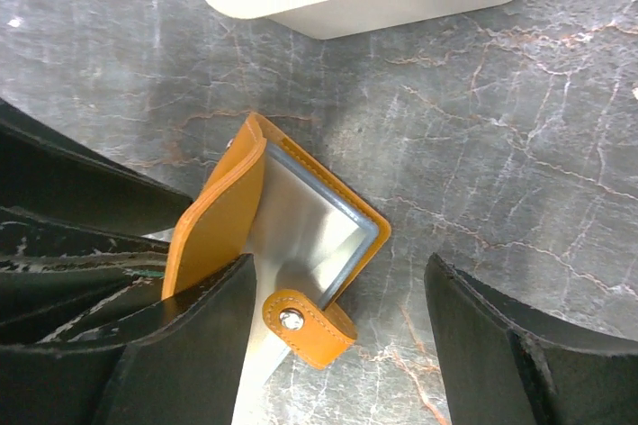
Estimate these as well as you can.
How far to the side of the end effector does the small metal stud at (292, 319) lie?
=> That's 1.8cm to the left.
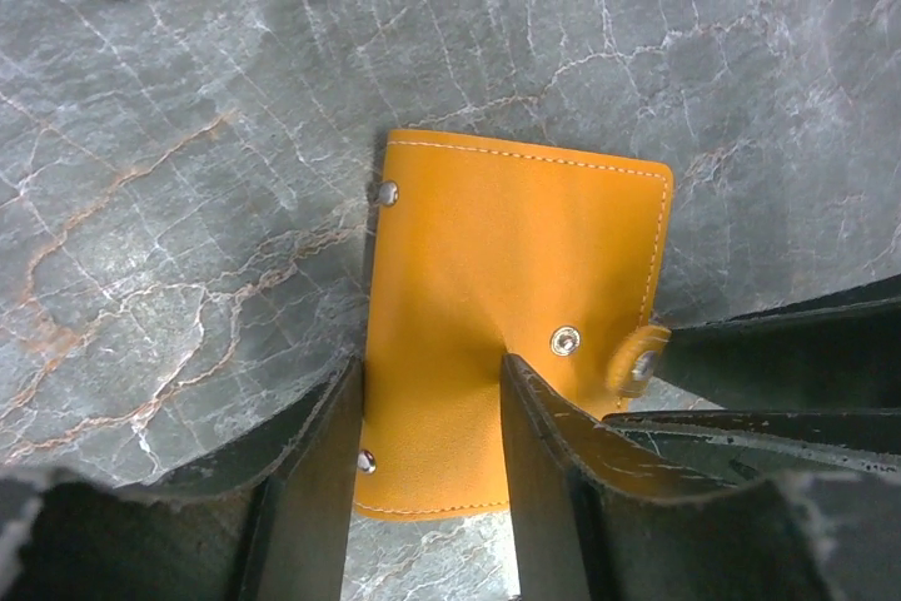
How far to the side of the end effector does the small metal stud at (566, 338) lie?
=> That's 3.9cm to the right.
